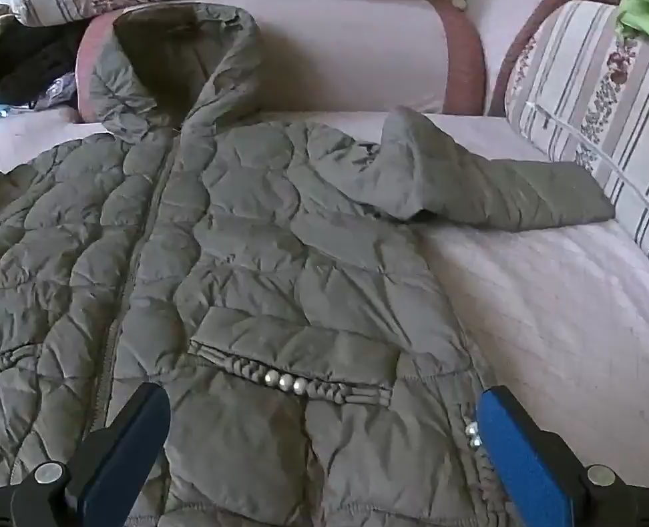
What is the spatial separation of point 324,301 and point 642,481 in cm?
30.1

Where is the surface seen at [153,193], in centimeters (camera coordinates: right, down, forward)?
(-21.5, -8.8, 47.9)

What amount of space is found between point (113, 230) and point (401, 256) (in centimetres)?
31.7

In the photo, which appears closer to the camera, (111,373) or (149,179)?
(111,373)

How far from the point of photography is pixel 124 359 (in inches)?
11.26

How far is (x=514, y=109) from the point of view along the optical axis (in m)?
0.71

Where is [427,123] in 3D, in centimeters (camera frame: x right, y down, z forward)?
(12.9, -17.6, 48.3)

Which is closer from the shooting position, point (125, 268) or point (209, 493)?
point (209, 493)

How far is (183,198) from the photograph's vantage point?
18.47 inches

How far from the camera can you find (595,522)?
0.164 ft

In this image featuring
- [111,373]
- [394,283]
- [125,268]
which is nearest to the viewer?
[111,373]

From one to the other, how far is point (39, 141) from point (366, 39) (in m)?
0.68

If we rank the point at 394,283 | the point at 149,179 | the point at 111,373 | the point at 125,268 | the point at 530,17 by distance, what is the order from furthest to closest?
the point at 530,17 > the point at 149,179 > the point at 125,268 > the point at 394,283 > the point at 111,373

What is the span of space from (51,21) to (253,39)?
18.20 inches

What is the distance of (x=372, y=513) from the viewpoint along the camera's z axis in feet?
0.66

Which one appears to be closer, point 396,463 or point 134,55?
point 396,463

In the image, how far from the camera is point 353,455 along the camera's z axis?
0.752 ft

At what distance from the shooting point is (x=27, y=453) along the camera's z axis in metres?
0.21

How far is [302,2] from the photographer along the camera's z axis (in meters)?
0.66

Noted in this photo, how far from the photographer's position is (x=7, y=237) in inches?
15.44

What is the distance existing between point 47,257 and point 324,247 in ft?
0.99

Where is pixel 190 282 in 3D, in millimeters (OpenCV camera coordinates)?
(-120, 17, 353)

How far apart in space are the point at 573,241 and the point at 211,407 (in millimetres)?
429
